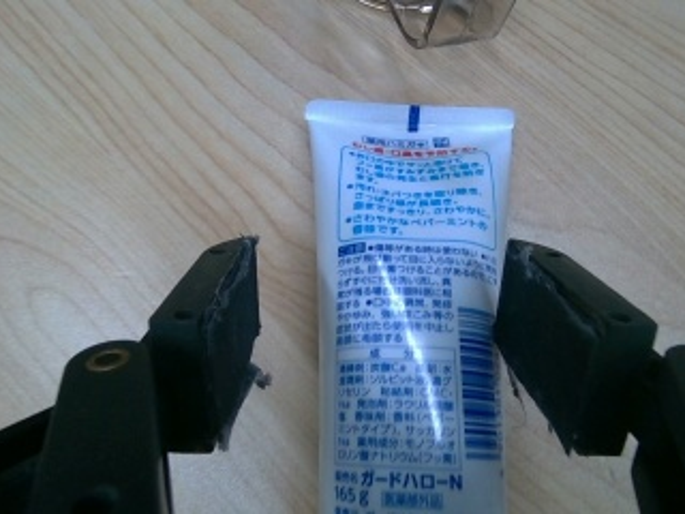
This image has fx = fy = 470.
Quick one: point (373, 193) nearer the lens than point (236, 219)? True or false?
Answer: True
Depth check: is the white toothpaste tube @ (407, 298) in front of point (9, 354) from the camera's point of view? True or false?
Answer: True
Point (623, 472) is less than 18 cm from camera, true? True or false?
Answer: True
Please compute the straight-line distance between point (9, 354) and the white toothpaste tube @ (407, 298). I need it in centimeters.
Answer: 11.5 cm
